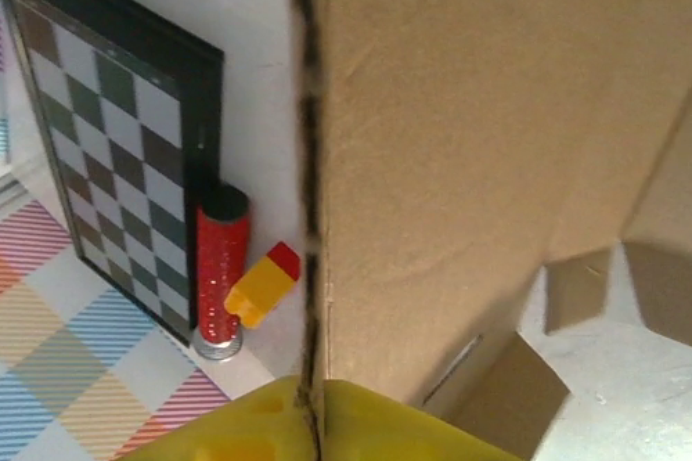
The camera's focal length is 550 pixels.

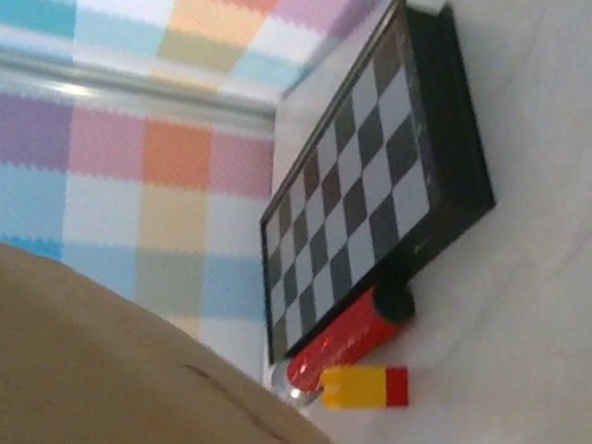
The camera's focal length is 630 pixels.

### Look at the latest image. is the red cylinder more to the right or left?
right

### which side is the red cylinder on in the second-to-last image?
left

